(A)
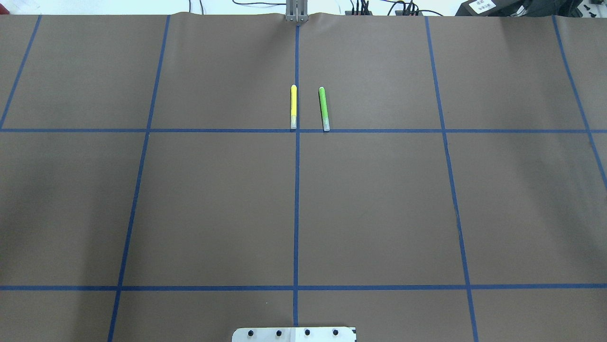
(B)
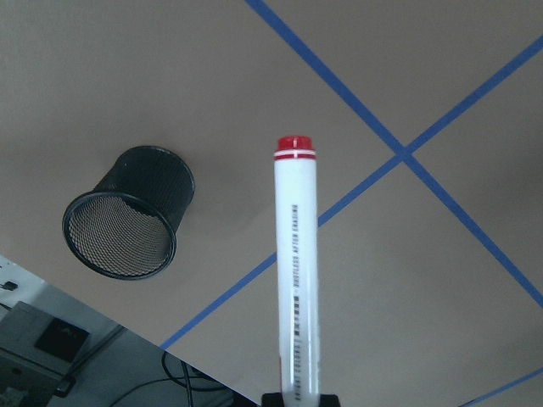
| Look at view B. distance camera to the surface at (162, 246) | 35.8 centimetres |
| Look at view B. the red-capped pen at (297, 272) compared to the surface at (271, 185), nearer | the red-capped pen at (297, 272) |
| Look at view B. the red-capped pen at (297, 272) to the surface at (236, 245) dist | 32.1 centimetres |
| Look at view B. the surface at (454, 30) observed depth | 32.4 centimetres |
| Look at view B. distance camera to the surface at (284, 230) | 13.2 centimetres |
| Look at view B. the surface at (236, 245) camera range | 44.7 centimetres |
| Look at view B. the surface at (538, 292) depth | 47.0 centimetres |
